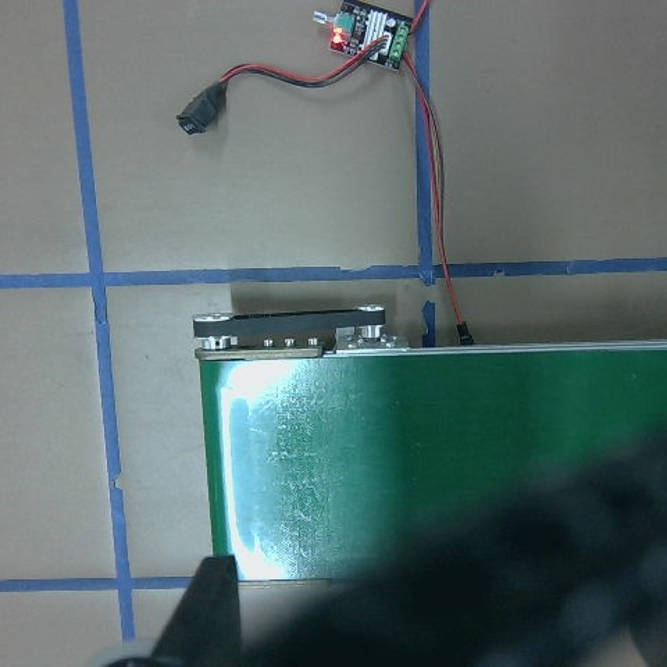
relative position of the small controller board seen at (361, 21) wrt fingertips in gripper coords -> Left by 2.6 cm, then up by 23.8 cm, then forward by 30.6 cm.
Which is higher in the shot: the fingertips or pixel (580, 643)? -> The fingertips.
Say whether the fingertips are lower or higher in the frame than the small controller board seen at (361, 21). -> Lower.
